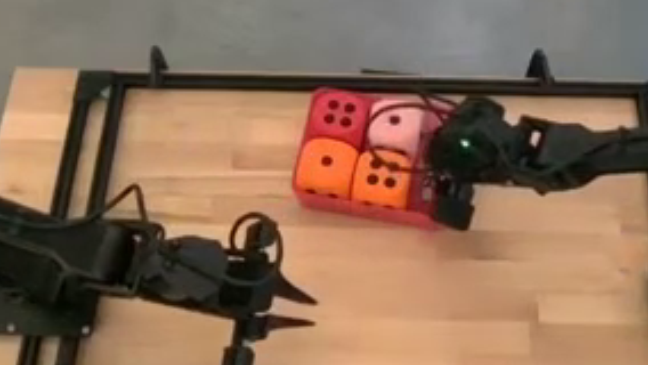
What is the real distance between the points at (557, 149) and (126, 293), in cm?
49.9
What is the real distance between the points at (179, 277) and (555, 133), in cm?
45.9
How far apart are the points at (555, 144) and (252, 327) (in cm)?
40.5
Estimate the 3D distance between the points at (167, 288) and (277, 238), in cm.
16.3
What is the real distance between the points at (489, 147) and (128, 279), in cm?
43.9
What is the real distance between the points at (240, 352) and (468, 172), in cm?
37.8
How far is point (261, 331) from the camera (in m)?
0.81
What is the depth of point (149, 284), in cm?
73.9
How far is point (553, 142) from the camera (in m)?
0.85
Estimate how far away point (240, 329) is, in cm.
81.3
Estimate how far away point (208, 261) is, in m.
0.72
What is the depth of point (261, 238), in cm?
82.7
